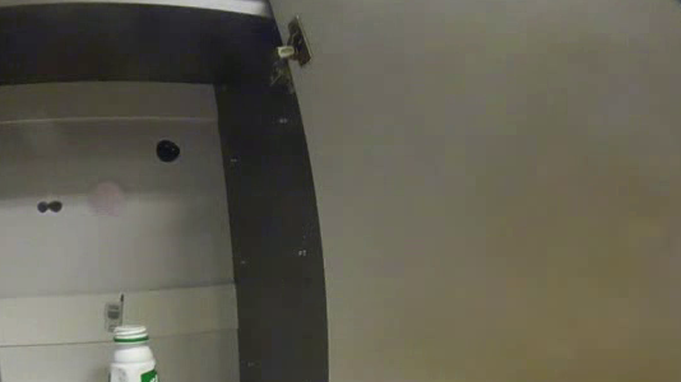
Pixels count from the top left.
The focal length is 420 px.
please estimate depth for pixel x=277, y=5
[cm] roughly 41.0 cm
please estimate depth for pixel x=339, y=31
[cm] roughly 33.4 cm
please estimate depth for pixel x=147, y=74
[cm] roughly 53.3 cm
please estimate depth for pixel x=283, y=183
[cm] roughly 43.7 cm
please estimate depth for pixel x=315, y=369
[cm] roughly 36.6 cm
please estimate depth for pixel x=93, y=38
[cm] roughly 38.0 cm
